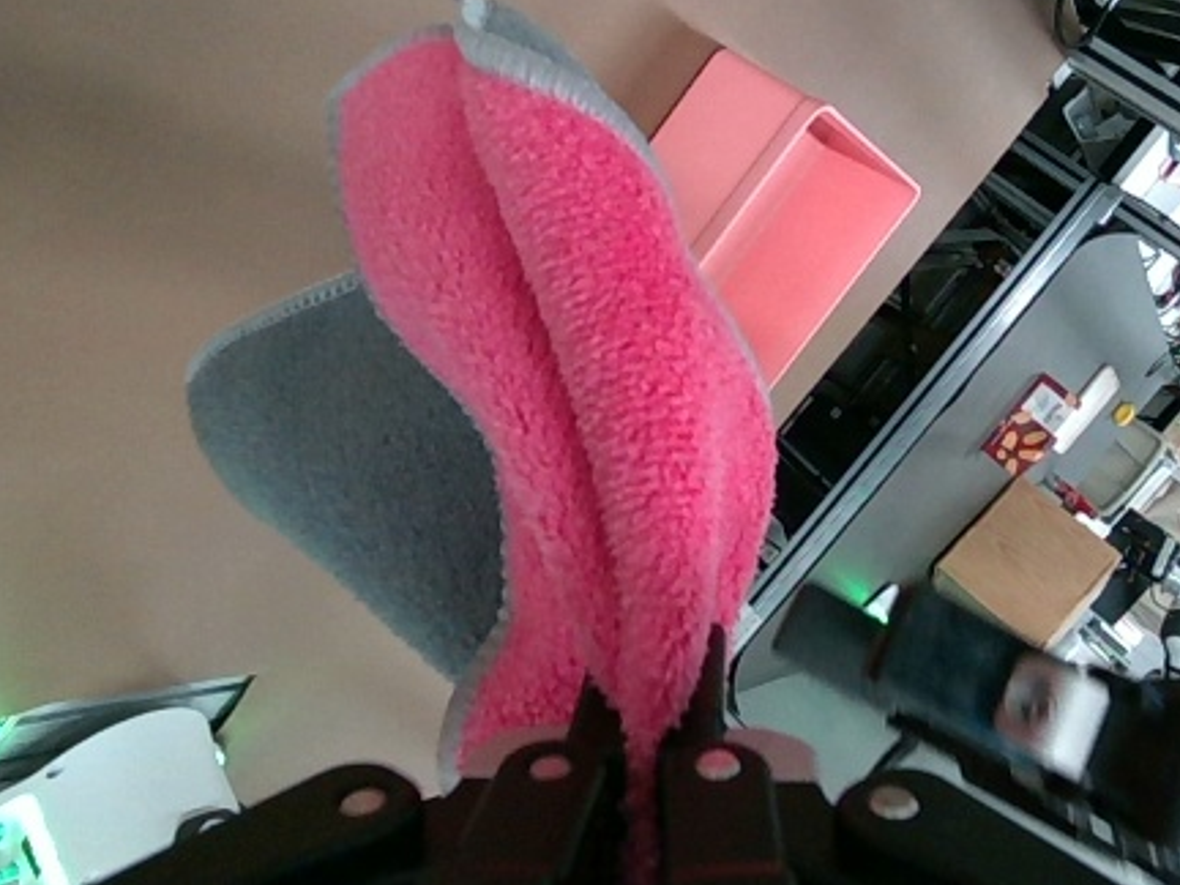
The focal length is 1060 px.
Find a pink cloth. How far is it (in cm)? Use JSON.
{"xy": [525, 258], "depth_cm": 15.5}
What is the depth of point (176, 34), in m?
0.470
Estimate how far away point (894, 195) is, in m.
0.880
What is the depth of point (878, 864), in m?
0.104
